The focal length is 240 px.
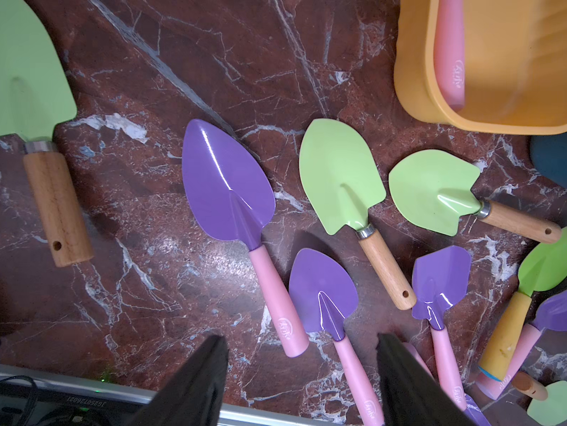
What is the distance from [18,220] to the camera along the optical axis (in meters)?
0.213

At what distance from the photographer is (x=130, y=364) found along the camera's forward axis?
0.254 meters

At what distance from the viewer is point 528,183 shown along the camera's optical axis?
0.250 metres

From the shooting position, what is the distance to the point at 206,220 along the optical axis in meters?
0.218

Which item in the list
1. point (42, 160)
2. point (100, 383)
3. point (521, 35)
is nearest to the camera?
point (42, 160)

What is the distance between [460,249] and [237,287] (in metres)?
0.231

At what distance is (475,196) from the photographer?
0.787ft

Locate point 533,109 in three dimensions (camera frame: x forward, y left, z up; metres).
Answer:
(0.199, -0.227, 0.088)

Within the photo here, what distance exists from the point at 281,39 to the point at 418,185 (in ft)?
0.589

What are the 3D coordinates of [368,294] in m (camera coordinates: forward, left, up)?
(0.263, -0.097, -0.086)

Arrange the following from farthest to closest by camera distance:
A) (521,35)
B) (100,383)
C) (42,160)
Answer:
(100,383) → (521,35) → (42,160)

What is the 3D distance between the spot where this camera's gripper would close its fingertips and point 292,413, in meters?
0.265

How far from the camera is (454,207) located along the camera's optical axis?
0.242 metres

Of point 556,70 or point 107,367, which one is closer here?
point 556,70

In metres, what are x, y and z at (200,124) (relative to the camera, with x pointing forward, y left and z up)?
(0.191, 0.064, 0.065)

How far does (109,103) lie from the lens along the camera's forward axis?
0.650 feet

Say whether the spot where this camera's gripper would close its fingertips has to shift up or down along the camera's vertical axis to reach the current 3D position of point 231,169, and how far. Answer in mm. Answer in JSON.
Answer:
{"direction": "up", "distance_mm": 84}

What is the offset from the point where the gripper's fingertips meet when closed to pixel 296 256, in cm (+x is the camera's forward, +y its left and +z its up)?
(13.0, -0.6, 1.1)

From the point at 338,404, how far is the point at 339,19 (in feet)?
1.282

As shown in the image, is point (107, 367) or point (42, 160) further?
point (107, 367)

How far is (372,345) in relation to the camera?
0.280m

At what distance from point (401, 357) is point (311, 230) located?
16.6cm

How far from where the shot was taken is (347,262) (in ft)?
0.822

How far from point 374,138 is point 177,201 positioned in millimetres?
190

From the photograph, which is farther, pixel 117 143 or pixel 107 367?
pixel 107 367

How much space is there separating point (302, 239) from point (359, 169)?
85 millimetres

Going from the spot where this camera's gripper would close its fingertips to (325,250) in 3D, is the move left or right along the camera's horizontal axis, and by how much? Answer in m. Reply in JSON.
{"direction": "right", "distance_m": 0.037}
